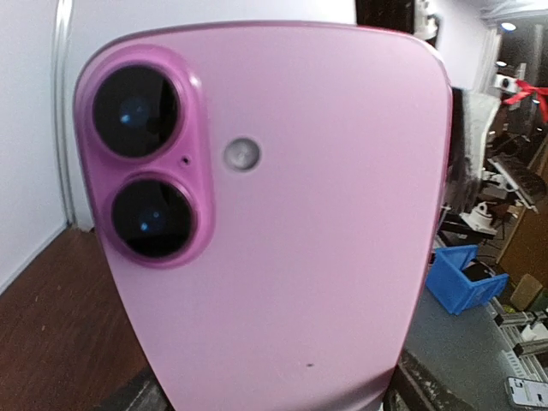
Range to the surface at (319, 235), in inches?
2.0in
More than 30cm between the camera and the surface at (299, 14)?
yes
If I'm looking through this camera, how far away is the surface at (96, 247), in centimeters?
61.8cm
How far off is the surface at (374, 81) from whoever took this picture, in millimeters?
42mm
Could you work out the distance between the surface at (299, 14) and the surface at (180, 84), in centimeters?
60.8cm
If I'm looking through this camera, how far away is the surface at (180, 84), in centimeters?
3.8cm
